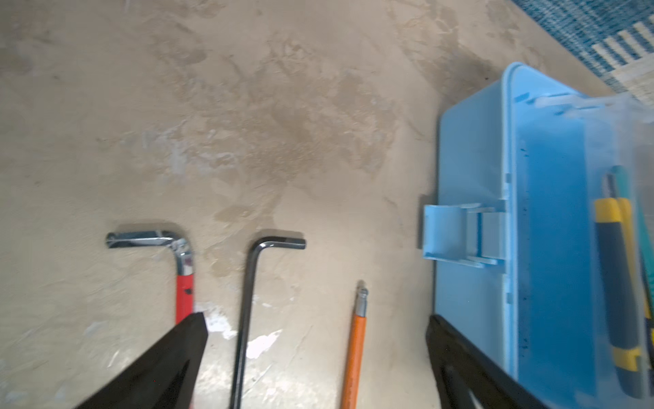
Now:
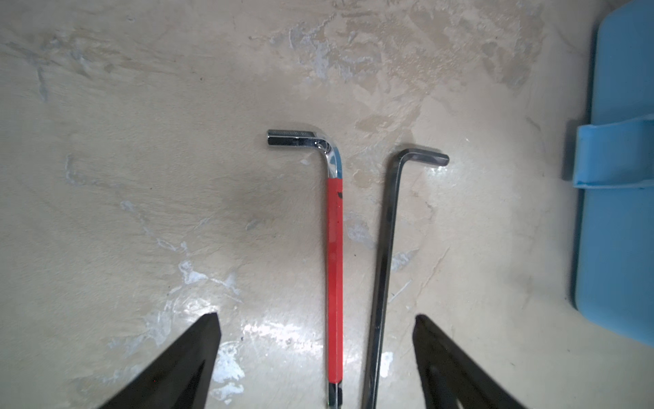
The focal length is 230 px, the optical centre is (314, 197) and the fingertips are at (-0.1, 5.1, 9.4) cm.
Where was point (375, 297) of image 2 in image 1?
[232, 387]
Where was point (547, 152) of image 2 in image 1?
[404, 225]
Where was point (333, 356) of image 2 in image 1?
out of view
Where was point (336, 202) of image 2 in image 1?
[184, 300]
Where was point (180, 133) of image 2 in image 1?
[6, 240]
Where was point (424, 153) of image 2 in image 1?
[280, 240]
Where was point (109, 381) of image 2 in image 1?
out of view
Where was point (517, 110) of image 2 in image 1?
[374, 191]
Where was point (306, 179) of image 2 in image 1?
[158, 274]
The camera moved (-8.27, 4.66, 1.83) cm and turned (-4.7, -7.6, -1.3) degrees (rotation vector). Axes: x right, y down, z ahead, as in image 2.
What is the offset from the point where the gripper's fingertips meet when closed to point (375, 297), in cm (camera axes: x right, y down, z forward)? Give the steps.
Match in image 1: (232, 387)
Lens distortion: small
With the camera's turn undone = (232, 387) rotated by (4.7, 7.6, 1.3) degrees = (265, 350)
Shift in x = 265 - 375 = -110 px
Pixels from centre = 265 - 314 = -49 px
Depth = (focal length × move right - pixels from centre × move ahead) / shift = (230 × (-8.27) - (-49) × 1.83) / (-110) = (-1902.1 - (-89.67)) / (-110) = -1812.43 / (-110) = 16.5 cm
Right of the camera ≈ 4.4 cm
Down from the camera ≈ 6.7 cm
Offset = (right, down, depth) - fingertips = (4.4, 6.7, 16.5) - (-0.1, 5.1, 9.4) = (4.5, 1.6, 7.1) cm
Would closing now pinch that exact spot? no
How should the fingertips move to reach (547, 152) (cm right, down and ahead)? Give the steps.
Match in image 1: (404, 225)
Lens distortion: small
With the camera's turn undone = (404, 225) rotated by (4.7, 7.6, 1.3) degrees = (440, 210)
Shift in x = 440 - 547 = -107 px
Pixels from centre = 440 - 314 = 126 px
Depth = (focal length × move right - pixels from centre × move ahead) / shift = (230 × (-8.27) - 126 × 1.83) / (-107) = (-1902.1 - 230.58) / (-107) = -2132.68 / (-107) = 19.9 cm
Right of the camera ≈ 20.4 cm
Down from the camera ≈ -3.7 cm
Offset = (right, down, depth) - fingertips = (20.4, -3.7, 19.9) - (-0.1, 5.1, 9.4) = (20.5, -8.8, 10.5) cm
Would closing now pinch that exact spot? no
